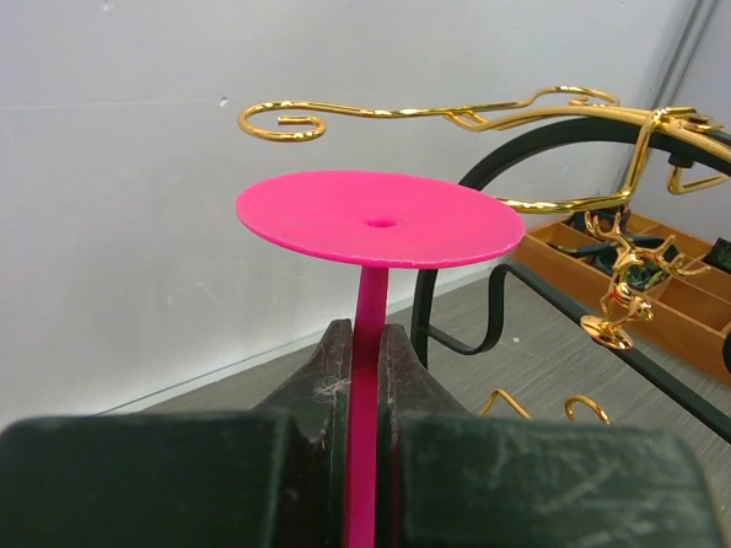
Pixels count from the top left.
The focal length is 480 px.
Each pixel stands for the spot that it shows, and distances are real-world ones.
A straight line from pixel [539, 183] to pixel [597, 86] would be 0.145 m long.
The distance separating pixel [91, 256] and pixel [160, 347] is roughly 0.104 m.
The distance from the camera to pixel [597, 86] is 0.636 m.
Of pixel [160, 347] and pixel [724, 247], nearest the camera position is pixel [160, 347].
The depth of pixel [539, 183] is 0.664 m.
